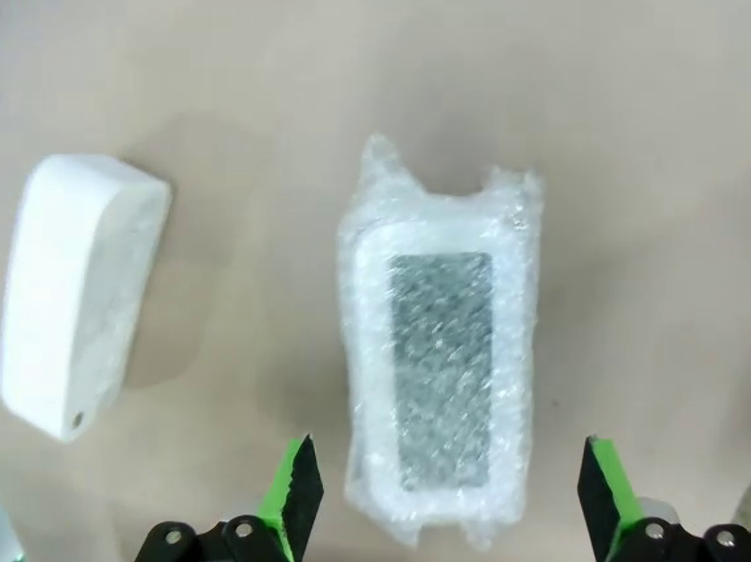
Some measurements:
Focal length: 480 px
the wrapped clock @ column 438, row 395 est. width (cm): 8
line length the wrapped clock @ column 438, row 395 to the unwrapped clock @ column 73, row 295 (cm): 16
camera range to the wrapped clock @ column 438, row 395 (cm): 20
